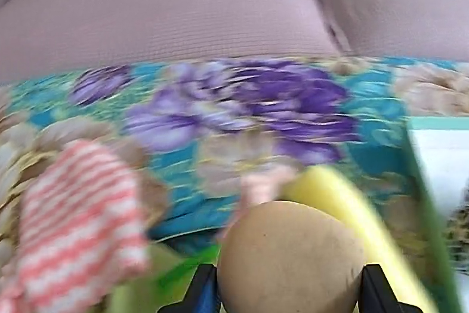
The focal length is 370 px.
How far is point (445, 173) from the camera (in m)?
0.275
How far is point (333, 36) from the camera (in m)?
0.485
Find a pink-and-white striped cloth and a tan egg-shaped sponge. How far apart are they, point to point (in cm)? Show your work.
Pink-and-white striped cloth: at (79, 242), depth ≈ 18.5 cm
Tan egg-shaped sponge: at (291, 275), depth ≈ 10.9 cm
Offset in the image plane ≈ 12.0 cm
Depth offset = 18.5 - 10.9 = 7.6 cm
Distance = √(offset in the image plane² + depth offset²) = √(12.0² + 7.6²) = 14.2 cm
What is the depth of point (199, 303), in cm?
9.3
